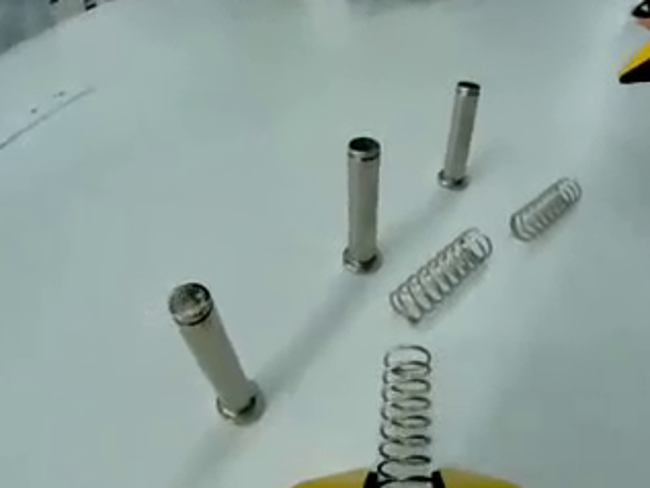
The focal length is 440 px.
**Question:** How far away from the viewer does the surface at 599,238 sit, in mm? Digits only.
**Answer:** 195

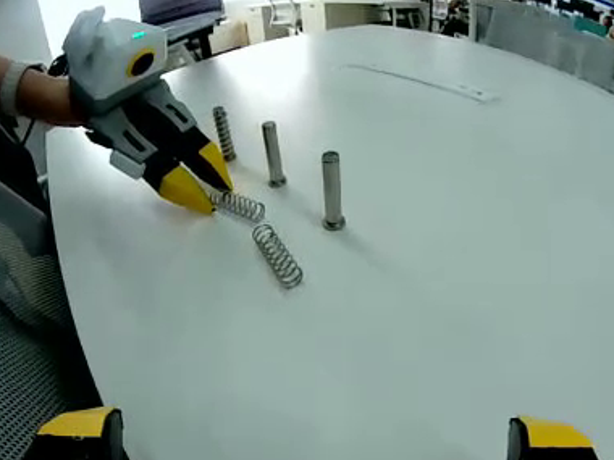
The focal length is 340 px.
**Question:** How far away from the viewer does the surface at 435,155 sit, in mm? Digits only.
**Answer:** 329

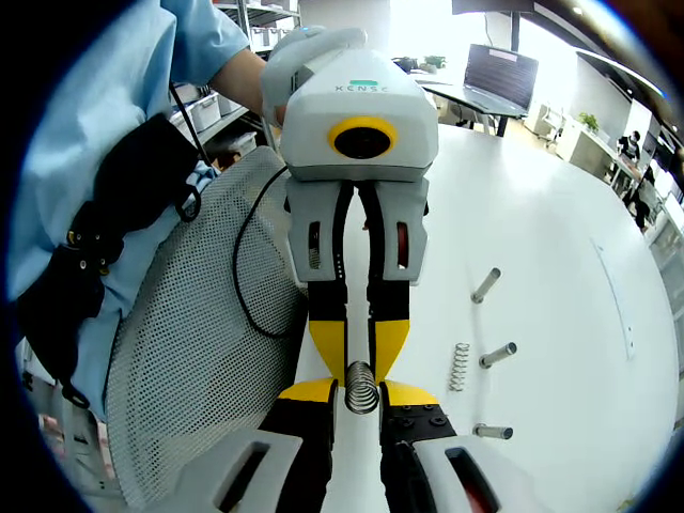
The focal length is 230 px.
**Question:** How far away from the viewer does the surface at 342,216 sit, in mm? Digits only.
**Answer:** 130

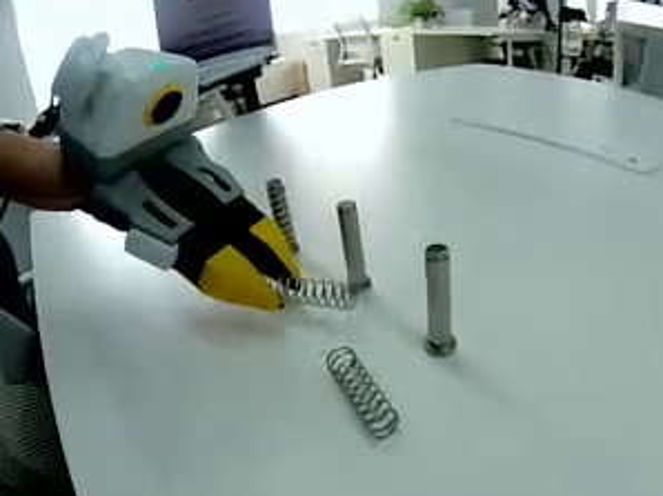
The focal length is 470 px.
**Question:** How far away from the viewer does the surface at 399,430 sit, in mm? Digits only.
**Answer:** 197

